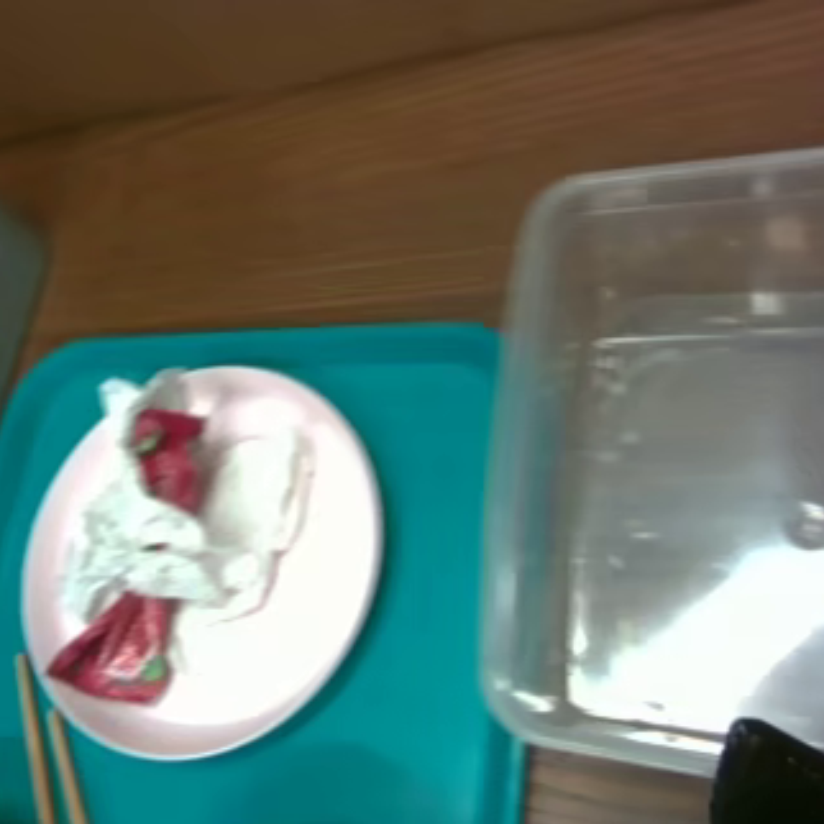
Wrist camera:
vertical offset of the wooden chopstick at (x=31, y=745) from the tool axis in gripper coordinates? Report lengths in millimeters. The up/down move of the end effector in its own frame that lines it up with the wooden chopstick at (x=31, y=745) is 222 mm down.
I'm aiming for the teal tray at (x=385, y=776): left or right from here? To grasp the teal tray at (x=385, y=776), the jaws have to slide right.
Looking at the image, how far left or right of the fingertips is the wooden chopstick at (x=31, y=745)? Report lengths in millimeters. The horizontal offset in the image from the tool tip to the wooden chopstick at (x=31, y=745) is 137 mm left.
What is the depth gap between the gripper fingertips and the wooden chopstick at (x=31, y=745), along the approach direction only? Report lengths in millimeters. Along where the gripper points, the separation between its tips and the wooden chopstick at (x=31, y=745) is 233 mm.
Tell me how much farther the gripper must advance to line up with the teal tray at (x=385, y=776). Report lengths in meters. Counting only the direction the gripper points, the teal tray at (x=385, y=776) is ahead of the jaw tips by 0.181 m.
